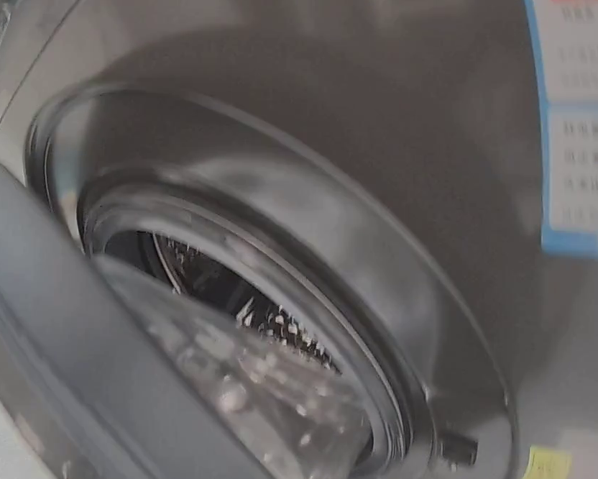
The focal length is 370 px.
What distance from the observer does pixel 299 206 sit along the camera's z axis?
0.448ft

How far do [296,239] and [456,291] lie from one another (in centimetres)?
6.3

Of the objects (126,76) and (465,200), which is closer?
(465,200)

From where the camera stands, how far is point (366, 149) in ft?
0.346

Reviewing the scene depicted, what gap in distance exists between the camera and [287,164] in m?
0.126

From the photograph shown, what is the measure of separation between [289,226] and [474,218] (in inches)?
2.76

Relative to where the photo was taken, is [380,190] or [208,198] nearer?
[380,190]

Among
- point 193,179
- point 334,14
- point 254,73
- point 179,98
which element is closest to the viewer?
point 334,14

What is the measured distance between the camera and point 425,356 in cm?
14.6

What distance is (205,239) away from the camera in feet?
0.607

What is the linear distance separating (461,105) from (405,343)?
9.7 cm

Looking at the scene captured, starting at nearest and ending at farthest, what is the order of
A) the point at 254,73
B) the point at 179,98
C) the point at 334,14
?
the point at 334,14 < the point at 254,73 < the point at 179,98

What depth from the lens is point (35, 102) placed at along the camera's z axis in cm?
18.0

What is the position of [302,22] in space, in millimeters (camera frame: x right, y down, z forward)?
(2, -55, 92)

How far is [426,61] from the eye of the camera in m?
0.084

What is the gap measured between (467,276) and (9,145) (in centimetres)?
31.0

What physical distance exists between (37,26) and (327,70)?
0.135 metres

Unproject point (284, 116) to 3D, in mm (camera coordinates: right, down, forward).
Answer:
(-4, -37, 113)

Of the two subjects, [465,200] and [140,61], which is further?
[140,61]

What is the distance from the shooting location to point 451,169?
0.095 metres

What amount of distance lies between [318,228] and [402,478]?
0.666 ft

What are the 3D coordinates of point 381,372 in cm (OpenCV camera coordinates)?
(4.1, 6.3, 17.3)

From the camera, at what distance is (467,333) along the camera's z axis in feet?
0.401
